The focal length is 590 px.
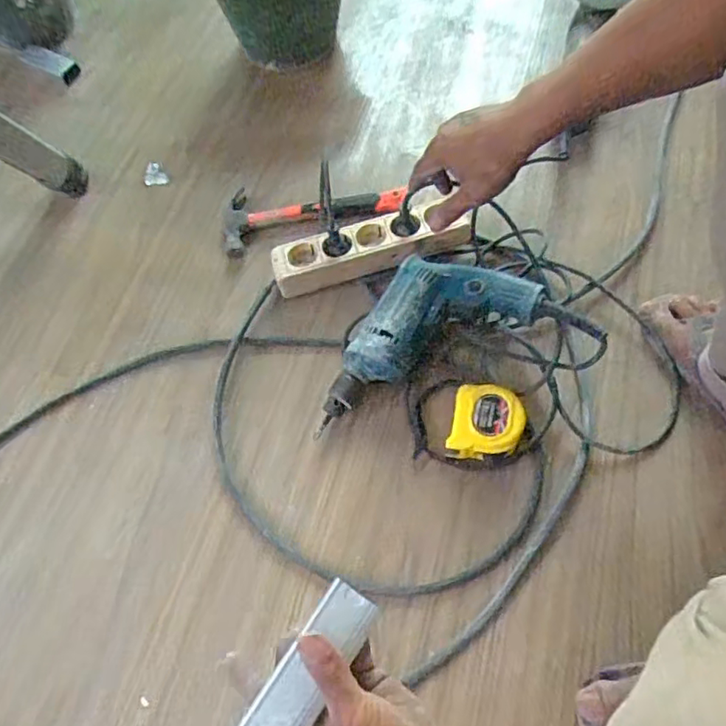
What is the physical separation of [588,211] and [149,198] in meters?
0.588

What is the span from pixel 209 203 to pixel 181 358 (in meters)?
0.233

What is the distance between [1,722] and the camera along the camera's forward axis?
552 millimetres

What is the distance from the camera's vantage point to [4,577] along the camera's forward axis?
0.605m

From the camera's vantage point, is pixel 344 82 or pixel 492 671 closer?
pixel 492 671

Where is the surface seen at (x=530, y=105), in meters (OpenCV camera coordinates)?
(0.146, -0.224, 0.512)

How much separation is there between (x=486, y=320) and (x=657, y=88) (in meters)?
0.269

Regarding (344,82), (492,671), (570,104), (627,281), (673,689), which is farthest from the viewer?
(344,82)

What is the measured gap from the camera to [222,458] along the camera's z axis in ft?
2.195

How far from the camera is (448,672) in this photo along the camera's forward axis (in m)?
0.556

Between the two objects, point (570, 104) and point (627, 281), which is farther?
point (627, 281)

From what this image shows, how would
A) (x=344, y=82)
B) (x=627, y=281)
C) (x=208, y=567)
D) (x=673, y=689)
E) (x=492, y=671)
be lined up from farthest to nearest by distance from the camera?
(x=344, y=82) → (x=627, y=281) → (x=208, y=567) → (x=492, y=671) → (x=673, y=689)

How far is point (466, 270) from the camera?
0.654 m

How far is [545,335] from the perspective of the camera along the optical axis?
0.677 m

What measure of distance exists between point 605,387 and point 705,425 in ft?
0.355

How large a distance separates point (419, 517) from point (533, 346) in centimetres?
23.4

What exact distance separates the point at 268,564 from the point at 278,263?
0.349m

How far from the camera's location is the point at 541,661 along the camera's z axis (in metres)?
0.563

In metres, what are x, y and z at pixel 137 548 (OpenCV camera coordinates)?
(-0.246, 0.203, 0.642)

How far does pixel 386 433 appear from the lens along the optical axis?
667 mm

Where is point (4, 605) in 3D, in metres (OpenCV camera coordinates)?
(-0.363, 0.245, 0.595)

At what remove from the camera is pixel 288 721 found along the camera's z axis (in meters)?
0.388
